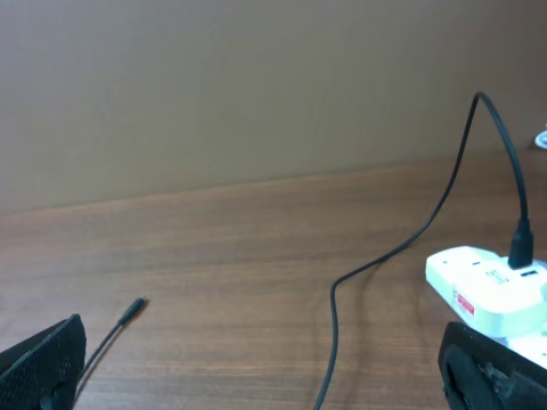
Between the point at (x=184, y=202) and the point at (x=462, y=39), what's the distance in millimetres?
475mm

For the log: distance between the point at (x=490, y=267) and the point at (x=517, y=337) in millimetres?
53mm

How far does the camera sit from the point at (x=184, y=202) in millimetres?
617mm

